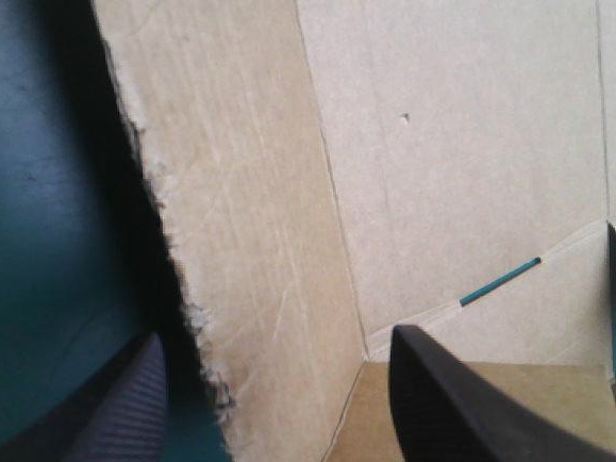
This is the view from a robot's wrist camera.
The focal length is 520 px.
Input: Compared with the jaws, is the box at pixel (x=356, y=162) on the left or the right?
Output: right
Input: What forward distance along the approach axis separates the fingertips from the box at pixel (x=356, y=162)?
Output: approximately 9.7 centimetres
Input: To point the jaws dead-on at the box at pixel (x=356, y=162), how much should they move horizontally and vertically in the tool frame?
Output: 3.2 centimetres to the right, 2.5 centimetres up
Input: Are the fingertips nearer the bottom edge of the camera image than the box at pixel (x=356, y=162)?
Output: yes
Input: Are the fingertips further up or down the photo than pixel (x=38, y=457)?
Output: up
